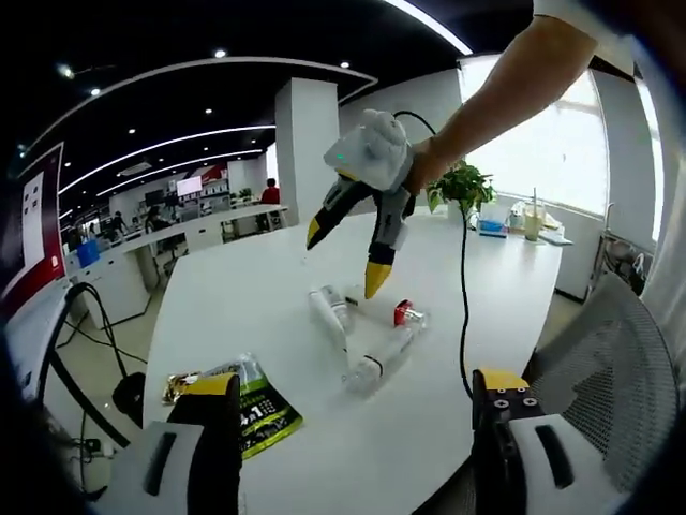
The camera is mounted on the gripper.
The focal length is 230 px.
nearest to cam (the point at (377, 128)|the point at (256, 160)): point at (377, 128)
sensor-to-point at (293, 137) distance (metres): 2.34
distance from camera to the round white counter at (450, 430) (metres): 0.18
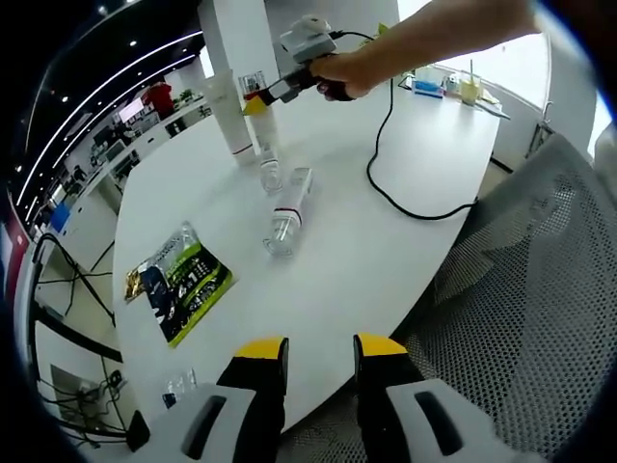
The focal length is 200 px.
nearest to cam (the table at (366, 260)|the white tube at (229, 118)): table
sensor-to-green printed packet at (178, 282) distance (metres): 0.20
distance from camera to the point at (184, 99) (metres): 3.03
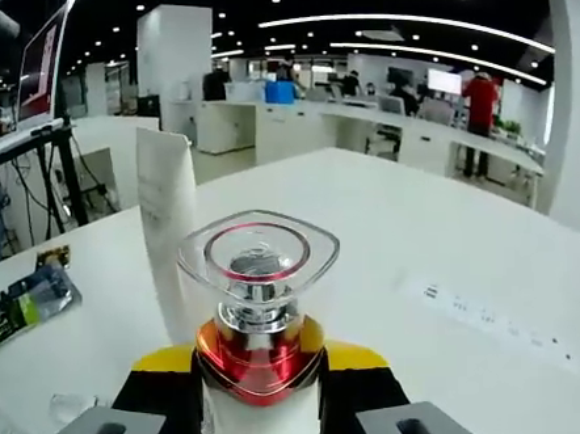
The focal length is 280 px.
nearest to cam (the point at (147, 375)|the point at (239, 91)): point at (147, 375)
sensor-to-point at (209, 123) distance (metres): 3.32
distance from camera to the point at (467, 71) (metres): 4.19
